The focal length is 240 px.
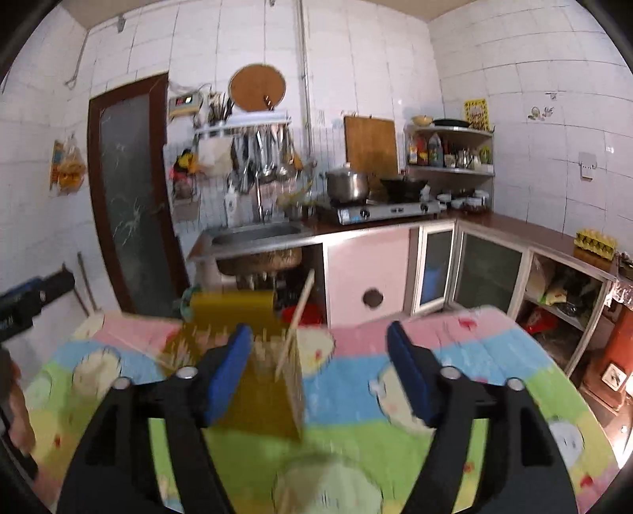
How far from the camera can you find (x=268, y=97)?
129.1 centimetres

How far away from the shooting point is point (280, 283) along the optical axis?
4.940 ft

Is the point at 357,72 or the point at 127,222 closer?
the point at 127,222

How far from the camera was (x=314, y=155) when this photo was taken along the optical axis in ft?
4.977

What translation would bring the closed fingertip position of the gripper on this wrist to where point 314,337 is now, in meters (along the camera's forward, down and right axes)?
(0.290, 0.102, -0.007)

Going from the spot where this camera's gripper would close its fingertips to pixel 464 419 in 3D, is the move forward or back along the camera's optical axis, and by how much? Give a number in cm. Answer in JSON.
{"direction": "back", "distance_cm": 7.9}

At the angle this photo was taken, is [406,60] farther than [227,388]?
Yes

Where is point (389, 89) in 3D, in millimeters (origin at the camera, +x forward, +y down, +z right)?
(1540, -1355, 578)

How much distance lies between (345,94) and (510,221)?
147.0 centimetres

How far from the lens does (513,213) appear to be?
1.381 metres

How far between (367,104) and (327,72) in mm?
383

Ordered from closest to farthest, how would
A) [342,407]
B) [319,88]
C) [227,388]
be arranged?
[227,388] → [342,407] → [319,88]

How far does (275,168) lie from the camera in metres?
1.402

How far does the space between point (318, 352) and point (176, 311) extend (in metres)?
1.590

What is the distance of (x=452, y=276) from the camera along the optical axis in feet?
4.847

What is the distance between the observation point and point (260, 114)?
129.9 cm

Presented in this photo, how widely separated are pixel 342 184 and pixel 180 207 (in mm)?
1015

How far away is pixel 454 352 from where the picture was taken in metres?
0.335

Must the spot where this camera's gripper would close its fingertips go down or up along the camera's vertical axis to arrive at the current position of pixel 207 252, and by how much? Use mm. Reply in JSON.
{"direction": "up", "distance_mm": 66}

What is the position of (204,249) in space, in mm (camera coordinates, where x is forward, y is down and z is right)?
(1026, -45, -514)

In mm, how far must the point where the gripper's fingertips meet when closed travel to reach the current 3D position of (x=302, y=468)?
208

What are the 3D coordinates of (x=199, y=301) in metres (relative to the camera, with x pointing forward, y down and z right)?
(0.263, 0.050, -0.140)

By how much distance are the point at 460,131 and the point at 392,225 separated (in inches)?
41.05

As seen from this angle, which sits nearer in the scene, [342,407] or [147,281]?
[342,407]

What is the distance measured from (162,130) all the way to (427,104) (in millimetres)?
2099

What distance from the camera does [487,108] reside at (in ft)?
4.287

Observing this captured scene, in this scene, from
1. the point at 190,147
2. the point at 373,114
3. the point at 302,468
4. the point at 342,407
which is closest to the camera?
the point at 302,468
